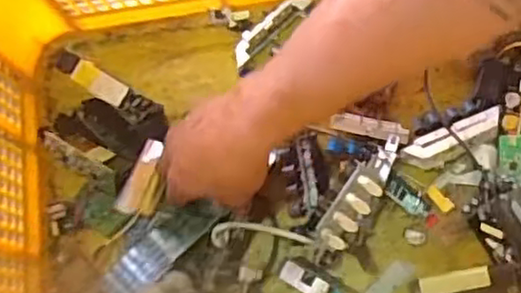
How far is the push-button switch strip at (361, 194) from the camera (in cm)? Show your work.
Endpoints: (398, 140), (322, 250)
Physical span ≈ 11.3 cm
Apparent span = √((398 - 322)² + (250 - 140)²) = 134 px
Focal length ≈ 660 px
Depth = focal length · physical span / apparent span = 660 · 11.3 / 134 = 55.7 cm
